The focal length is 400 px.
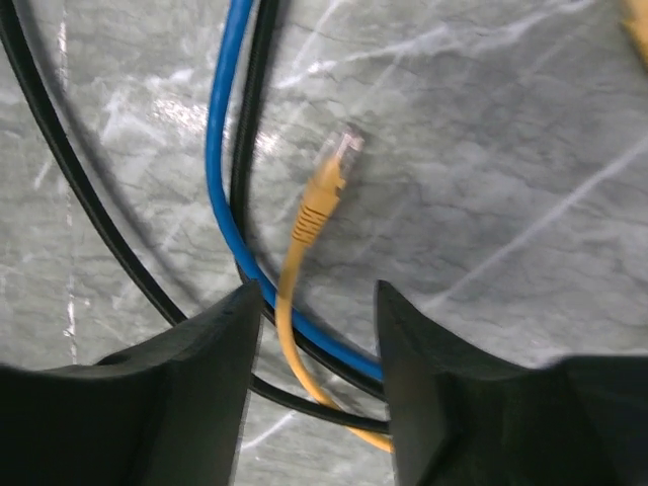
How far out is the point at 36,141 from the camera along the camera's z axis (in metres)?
0.152

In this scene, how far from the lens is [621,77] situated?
122 millimetres

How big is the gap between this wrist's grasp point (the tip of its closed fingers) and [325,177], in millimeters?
42

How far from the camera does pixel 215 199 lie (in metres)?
0.149

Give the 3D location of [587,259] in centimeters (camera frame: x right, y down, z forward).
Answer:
(10.0, 0.7, 15.4)

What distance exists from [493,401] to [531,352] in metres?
0.157

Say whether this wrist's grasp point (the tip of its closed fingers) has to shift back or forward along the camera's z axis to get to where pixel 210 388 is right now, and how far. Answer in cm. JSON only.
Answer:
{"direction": "back", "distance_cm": 6.4}

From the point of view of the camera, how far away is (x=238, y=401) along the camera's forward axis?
0.111 meters

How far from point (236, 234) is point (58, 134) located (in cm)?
7.3

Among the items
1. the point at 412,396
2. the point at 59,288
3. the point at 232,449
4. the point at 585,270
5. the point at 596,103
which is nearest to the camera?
the point at 412,396

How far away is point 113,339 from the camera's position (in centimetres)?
20.1

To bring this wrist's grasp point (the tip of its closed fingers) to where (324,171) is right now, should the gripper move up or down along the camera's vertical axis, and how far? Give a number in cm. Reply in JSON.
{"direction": "up", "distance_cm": 4.2}

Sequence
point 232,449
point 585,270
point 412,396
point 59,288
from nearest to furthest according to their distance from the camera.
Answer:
point 412,396
point 232,449
point 585,270
point 59,288

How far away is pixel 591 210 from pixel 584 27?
62 millimetres

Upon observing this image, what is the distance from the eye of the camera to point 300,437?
0.226 meters

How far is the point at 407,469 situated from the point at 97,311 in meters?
0.170

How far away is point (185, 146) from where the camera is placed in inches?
5.78

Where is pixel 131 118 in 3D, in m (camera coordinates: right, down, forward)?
(-0.073, -0.044, 0.144)

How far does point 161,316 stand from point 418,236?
0.126 m

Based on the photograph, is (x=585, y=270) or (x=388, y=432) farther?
(x=388, y=432)

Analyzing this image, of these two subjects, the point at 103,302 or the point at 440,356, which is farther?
the point at 103,302

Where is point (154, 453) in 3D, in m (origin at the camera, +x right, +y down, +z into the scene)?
(-0.028, 0.034, 0.063)

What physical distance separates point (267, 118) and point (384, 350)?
87mm

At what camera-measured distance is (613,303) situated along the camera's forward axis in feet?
0.532

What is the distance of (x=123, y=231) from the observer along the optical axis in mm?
168

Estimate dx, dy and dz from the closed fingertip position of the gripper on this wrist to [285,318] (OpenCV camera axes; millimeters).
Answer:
(-15, 15, 22)
